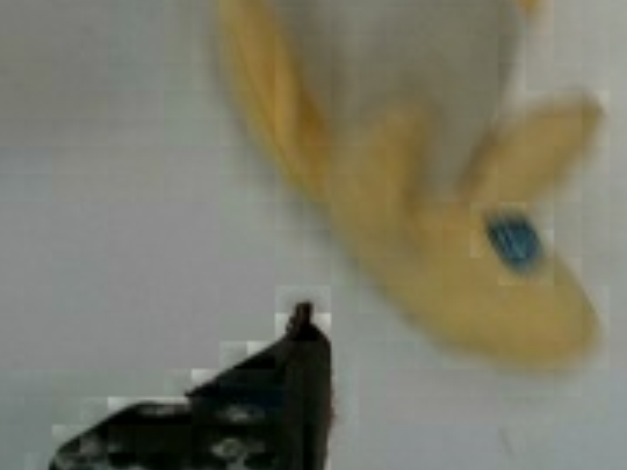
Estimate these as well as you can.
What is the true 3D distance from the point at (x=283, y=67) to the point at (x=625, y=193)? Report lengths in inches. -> 3.7 inches
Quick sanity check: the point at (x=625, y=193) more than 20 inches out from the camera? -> no
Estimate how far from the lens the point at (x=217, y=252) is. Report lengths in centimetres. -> 28.2 centimetres
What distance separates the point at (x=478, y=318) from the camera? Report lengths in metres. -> 0.277 metres
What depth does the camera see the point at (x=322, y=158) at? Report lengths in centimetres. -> 28.0 centimetres
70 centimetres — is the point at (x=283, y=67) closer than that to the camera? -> yes
